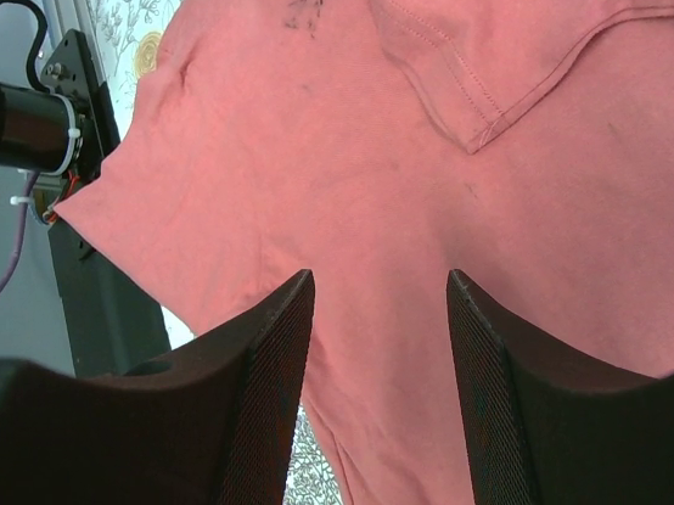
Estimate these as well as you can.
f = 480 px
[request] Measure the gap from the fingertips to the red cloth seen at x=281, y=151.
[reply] 14.0 cm
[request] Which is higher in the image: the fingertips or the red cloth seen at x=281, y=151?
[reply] the red cloth seen at x=281, y=151
